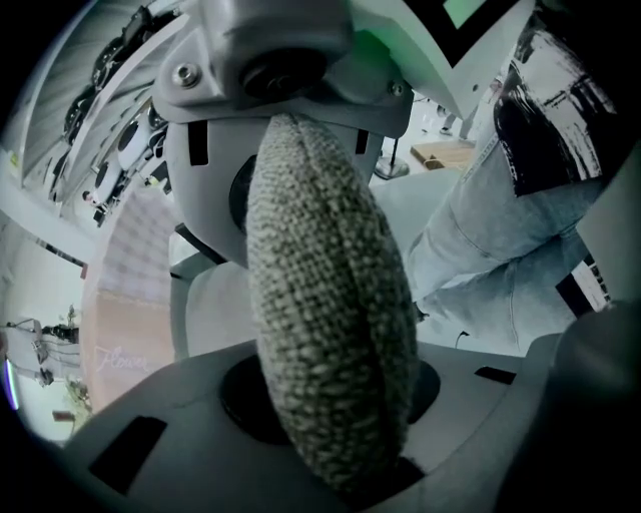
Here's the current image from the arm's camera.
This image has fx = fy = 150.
the spot at column 188, row 246 range from camera (centimetres): 115
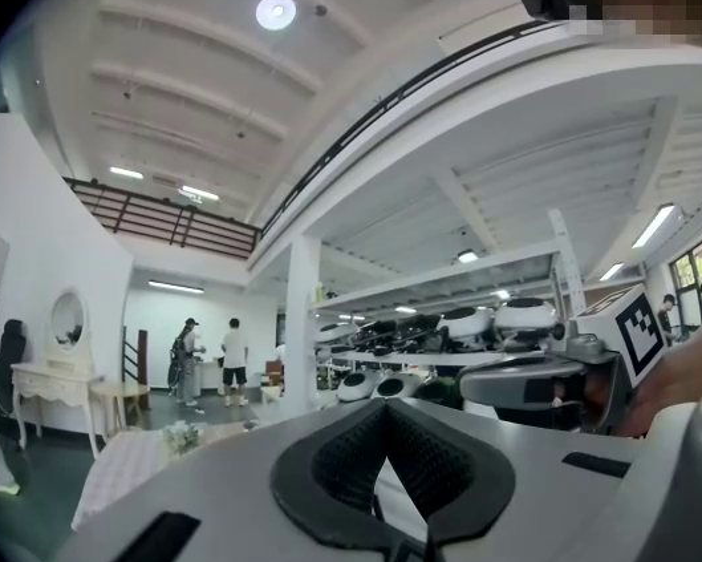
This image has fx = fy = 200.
the spot at column 416, row 346 range from camera (centimetres): 99
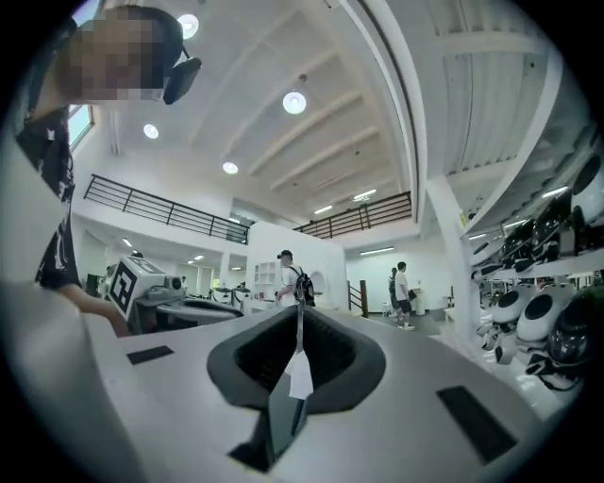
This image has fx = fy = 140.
the spot at column 351, row 155 range from camera (centimetres): 516
